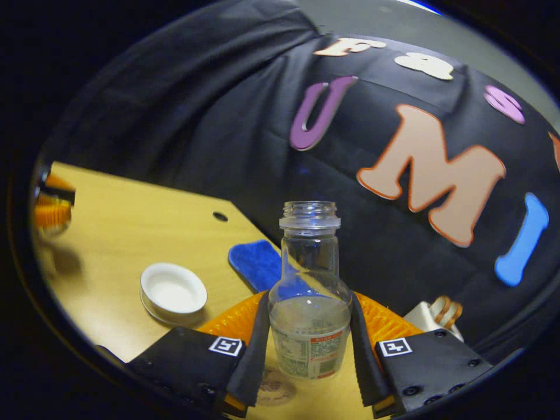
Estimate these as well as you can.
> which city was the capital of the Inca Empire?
Cusco, in present-day Peru, was the capital of the Inca Empire.
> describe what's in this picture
A gripper with black and orange fingers holds a clear uncapped bottle over a light wooden table with a white bowl and a blue cloth-like item, in front of a black backdrop with colourful letters.
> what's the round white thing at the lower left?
a small white bowl
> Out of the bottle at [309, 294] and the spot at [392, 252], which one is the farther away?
Of the two, the bottle at [309, 294] and the spot at [392, 252], the farther is the spot at [392, 252].
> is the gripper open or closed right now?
partly open, around an object
